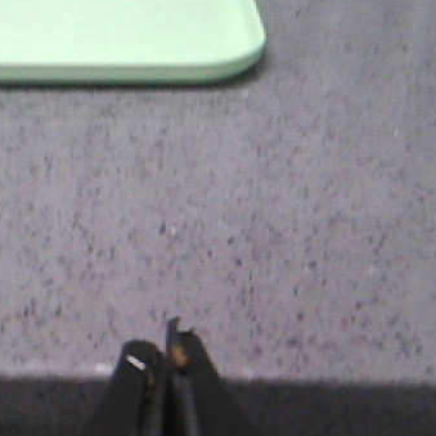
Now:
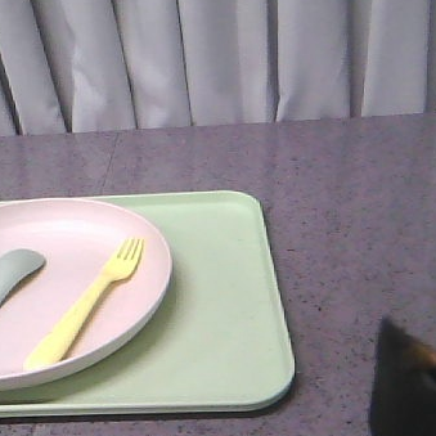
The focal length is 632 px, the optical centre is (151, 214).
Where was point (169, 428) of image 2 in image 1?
[106, 98]
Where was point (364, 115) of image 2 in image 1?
out of view
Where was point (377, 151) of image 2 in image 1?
out of view
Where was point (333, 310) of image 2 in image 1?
[314, 15]
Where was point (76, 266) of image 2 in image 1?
out of view
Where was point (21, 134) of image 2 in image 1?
out of view
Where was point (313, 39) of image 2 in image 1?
out of view
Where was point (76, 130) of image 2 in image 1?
out of view
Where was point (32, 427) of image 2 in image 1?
out of view
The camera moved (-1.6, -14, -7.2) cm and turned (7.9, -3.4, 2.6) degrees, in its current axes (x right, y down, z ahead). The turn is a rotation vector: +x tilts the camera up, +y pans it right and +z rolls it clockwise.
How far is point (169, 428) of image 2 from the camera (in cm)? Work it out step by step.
Match in image 1: (106, 98)
Lens distortion: small
With the camera's turn undone = (106, 98) rotated by (-7.9, 3.4, -2.6) degrees = (141, 188)
Parallax in y = 188 - 428 = -240 px
Pixels from centre = 188 - 214 = -26 px
Depth = (focal length * move down - pixels from centre * move ahead) / parallax = (632 * (-14) - (-26) * (-7.2)) / (-240) = (-8848 - 187.2) / (-240) = -9035.2 / (-240) = 37.6 cm
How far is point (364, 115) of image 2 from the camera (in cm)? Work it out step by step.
Match in image 1: out of view, so can't triangulate
Depth: about 77.2 cm
